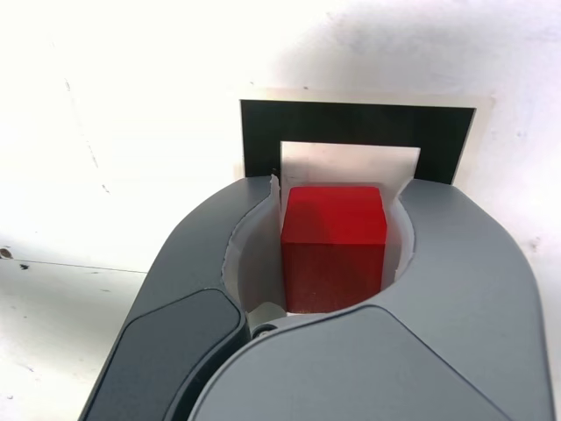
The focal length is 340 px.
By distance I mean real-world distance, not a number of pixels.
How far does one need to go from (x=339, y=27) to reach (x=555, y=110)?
9.1 centimetres

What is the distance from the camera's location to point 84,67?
0.484 ft

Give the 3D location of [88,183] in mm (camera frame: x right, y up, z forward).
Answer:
(-102, 15, 182)

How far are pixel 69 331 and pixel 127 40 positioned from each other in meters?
0.230

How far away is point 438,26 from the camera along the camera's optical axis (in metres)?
0.123

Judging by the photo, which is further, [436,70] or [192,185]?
[192,185]

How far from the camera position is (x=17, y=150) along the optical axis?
0.176m

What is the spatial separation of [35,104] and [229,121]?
9.4cm

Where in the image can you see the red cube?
(332,245)

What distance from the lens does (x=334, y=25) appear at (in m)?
0.127

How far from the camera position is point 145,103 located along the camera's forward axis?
0.153 meters

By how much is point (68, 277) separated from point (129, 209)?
8.4 centimetres

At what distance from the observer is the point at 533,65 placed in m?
0.126

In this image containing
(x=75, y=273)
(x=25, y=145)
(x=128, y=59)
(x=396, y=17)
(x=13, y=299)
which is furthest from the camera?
(x=13, y=299)

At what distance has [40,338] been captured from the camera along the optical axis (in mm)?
274

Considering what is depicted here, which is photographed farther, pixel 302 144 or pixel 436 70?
pixel 302 144

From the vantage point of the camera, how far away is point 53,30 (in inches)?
5.53

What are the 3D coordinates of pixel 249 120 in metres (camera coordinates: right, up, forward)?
(-0.013, 0.040, 0.152)
